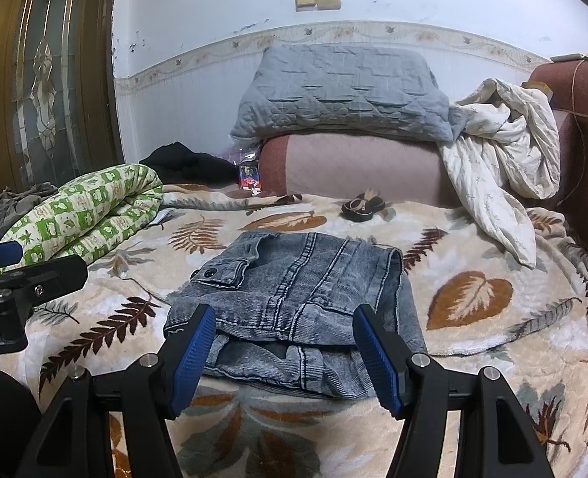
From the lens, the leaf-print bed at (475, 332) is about 23 cm away.
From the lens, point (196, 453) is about 14 cm away.
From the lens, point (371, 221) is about 51 cm away.
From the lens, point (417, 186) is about 59 cm away.
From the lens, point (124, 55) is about 88 cm away.
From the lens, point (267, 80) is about 66 cm away.
